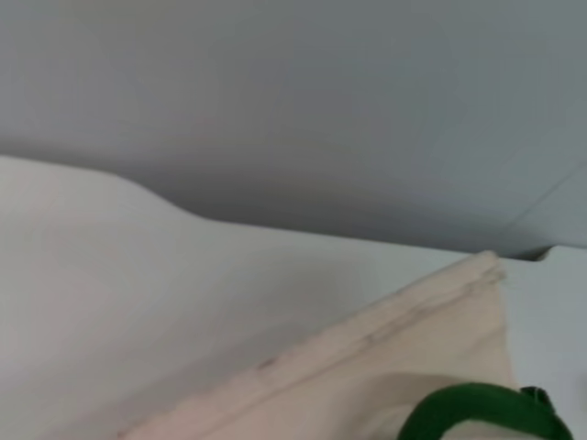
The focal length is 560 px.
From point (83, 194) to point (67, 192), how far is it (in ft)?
0.04

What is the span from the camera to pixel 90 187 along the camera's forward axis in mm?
416

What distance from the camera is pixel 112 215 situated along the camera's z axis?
0.41 metres

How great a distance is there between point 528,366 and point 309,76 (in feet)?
0.98

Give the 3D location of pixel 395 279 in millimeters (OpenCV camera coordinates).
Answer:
(93, 49, 480)

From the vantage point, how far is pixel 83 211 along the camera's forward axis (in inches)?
15.85

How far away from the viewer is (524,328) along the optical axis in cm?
49.4

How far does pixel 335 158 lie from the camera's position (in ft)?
1.46

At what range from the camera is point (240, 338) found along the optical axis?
38.9 cm

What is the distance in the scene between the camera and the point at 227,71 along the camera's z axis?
36.5cm

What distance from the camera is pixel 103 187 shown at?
420 mm

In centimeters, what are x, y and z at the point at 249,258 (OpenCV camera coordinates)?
(-2.9, 2.8, 43.4)

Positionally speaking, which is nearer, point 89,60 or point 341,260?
point 89,60

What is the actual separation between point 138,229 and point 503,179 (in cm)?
30.6

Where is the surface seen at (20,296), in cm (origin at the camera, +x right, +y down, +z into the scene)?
(-16.4, 4.6, 34.7)

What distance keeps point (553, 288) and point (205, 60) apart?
40.7cm

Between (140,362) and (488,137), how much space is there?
302 millimetres

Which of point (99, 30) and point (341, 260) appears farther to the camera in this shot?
point (341, 260)

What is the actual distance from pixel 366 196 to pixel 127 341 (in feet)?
0.79

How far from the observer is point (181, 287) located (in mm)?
396
